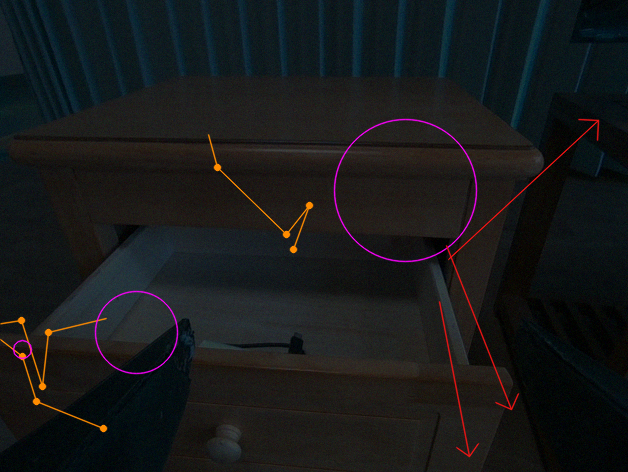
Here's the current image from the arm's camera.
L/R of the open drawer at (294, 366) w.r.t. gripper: left
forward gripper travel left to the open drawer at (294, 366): 9.5 cm
